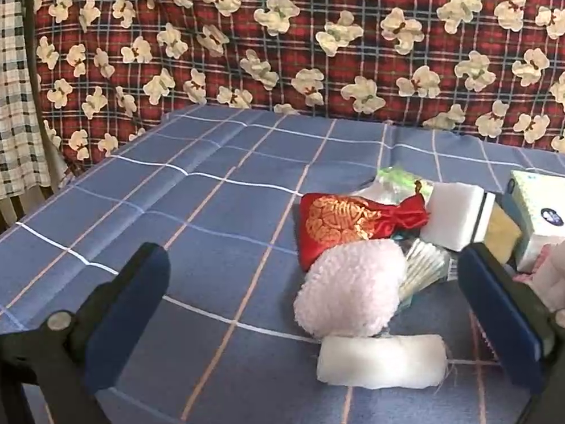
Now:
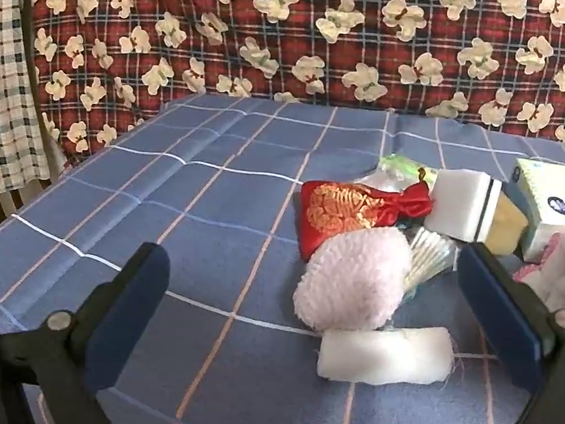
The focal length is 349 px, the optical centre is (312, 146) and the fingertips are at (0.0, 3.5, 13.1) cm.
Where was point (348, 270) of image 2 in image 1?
[346, 280]
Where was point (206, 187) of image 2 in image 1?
[208, 198]
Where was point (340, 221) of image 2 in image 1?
[339, 232]
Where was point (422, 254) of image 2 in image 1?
[417, 265]
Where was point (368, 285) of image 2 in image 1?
[365, 294]
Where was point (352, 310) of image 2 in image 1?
[350, 318]
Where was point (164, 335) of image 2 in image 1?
[168, 340]
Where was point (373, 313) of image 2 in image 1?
[369, 321]
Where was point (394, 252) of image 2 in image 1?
[390, 263]
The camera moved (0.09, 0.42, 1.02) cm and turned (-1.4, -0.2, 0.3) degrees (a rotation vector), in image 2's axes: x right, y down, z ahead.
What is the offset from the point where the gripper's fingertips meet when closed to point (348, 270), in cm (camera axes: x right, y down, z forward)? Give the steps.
Same point in image 1: (346, 280)
Lens distortion: small
Without the rotation = (346, 280) rotated by (1.4, 0.2, -0.3) degrees = (348, 270)
Parallax in x = 348 - 348 = 0 px, too small to triangulate
Estimated depth ≈ 19.0 cm
Right of the camera ≈ 2.1 cm
Down from the camera ≈ 7.1 cm
From the fingertips = (right, down, depth) - fingertips = (2.1, 7.1, 19.0) - (0.0, 3.5, 13.1) = (2.1, 3.6, 5.9) cm
Between the fingers? no
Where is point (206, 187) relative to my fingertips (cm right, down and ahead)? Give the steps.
Same point in image 1: (208, 198)
Lens distortion: small
Without the rotation = (208, 198) rotated by (1.4, 0.2, -0.3) degrees = (210, 190)
Parallax in x = 210 - 206 = 4 px, too small to triangulate
Estimated depth ≈ 36.2 cm
Right of the camera ≈ -11.4 cm
Down from the camera ≈ 4.4 cm
From the fingertips = (right, down, depth) - fingertips = (-11.4, 4.4, 36.2) - (0.0, 3.5, 13.1) = (-11.4, 0.9, 23.1) cm
Between the fingers? no
